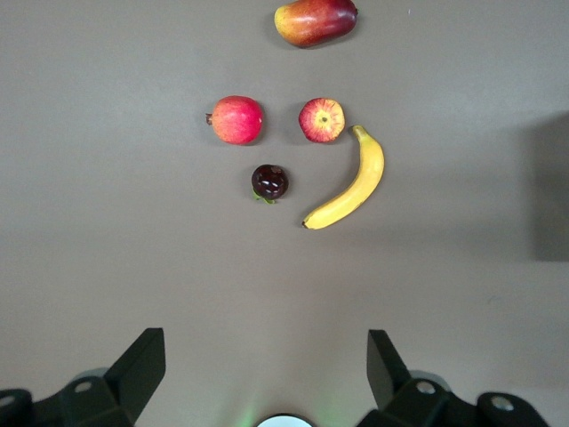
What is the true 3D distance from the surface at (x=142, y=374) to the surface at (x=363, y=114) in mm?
536 millimeters
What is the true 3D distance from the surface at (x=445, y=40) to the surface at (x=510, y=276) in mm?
432 millimeters
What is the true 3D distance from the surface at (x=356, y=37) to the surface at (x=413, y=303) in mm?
480 millimeters
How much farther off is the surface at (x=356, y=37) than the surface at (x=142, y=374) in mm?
421 millimeters
